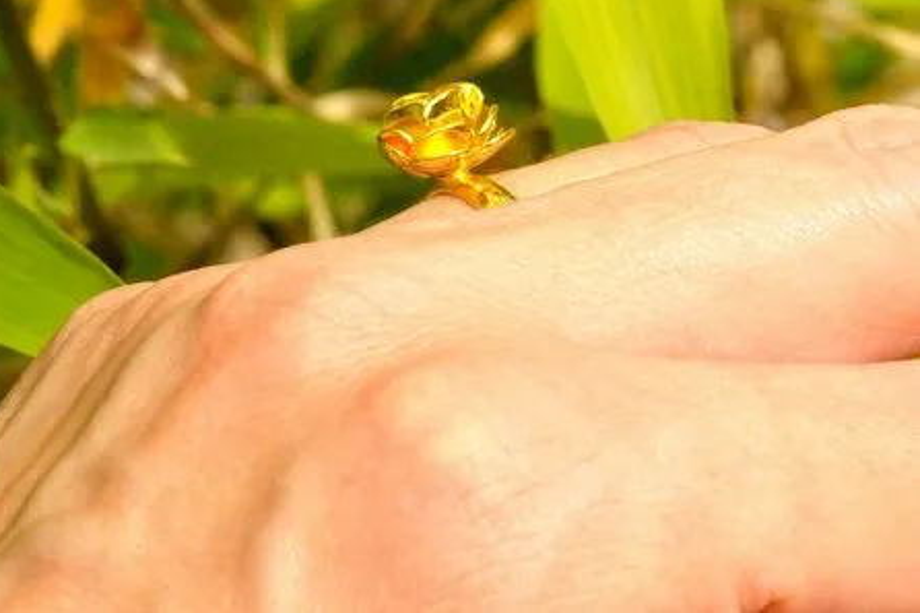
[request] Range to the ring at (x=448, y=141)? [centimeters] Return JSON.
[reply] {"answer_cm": 38.7}
